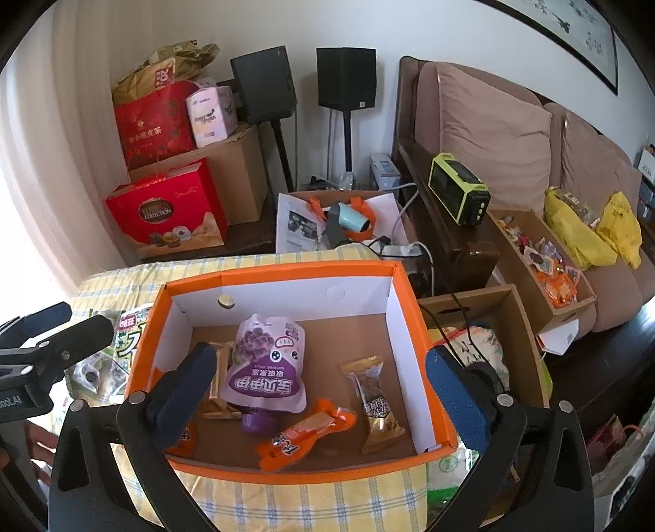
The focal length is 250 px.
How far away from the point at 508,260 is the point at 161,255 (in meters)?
0.949

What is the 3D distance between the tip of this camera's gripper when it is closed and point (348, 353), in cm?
12.9

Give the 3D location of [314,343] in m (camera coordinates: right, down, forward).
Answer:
(-0.007, 0.075, 0.257)

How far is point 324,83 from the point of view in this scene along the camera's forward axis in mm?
641

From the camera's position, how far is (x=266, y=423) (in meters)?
0.178

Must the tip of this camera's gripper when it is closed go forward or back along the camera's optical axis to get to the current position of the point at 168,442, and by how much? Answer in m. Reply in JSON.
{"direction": "back", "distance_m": 0.075}

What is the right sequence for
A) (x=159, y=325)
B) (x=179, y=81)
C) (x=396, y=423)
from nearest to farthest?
(x=396, y=423), (x=159, y=325), (x=179, y=81)

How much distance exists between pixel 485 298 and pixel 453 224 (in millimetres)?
152

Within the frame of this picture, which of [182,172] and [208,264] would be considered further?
[182,172]

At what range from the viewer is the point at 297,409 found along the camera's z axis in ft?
0.645

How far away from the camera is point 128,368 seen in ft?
0.732

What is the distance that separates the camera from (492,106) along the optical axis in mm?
528

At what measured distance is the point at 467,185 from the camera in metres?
0.366

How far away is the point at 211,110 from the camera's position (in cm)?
51.5

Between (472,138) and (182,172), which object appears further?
(472,138)

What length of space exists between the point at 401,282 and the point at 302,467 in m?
0.187

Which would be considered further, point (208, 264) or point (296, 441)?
point (208, 264)

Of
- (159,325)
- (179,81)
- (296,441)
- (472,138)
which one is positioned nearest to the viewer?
(296,441)

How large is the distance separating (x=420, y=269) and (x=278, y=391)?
427 millimetres

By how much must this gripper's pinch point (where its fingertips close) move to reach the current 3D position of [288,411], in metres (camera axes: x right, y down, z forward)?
(-0.029, 0.086, 0.066)

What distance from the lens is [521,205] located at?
61.7cm

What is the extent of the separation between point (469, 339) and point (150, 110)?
89.6 centimetres

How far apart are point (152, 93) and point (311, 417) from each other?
765mm

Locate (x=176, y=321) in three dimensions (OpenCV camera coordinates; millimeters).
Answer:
(-158, 54, 239)

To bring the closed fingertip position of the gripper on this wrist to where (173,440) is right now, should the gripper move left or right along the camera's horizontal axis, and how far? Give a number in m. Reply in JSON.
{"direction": "left", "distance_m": 0.049}

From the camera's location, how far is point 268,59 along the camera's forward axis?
474 mm

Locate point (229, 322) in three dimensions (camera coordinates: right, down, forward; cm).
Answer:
(-10.6, 5.9, 27.5)
